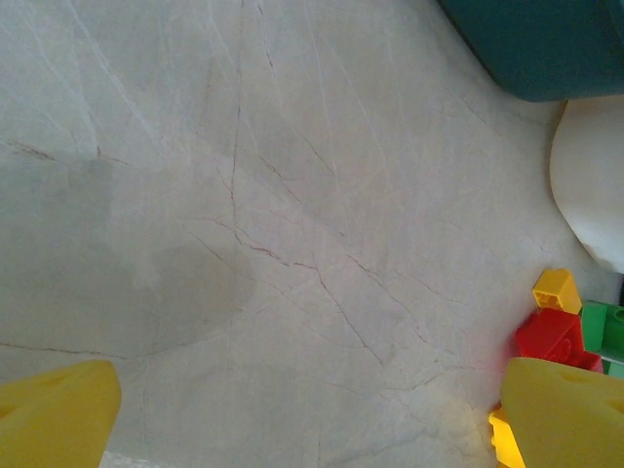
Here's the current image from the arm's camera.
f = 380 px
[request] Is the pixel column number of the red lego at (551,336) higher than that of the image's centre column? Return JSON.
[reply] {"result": "yes"}
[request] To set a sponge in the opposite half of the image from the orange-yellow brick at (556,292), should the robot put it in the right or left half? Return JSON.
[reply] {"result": "left"}
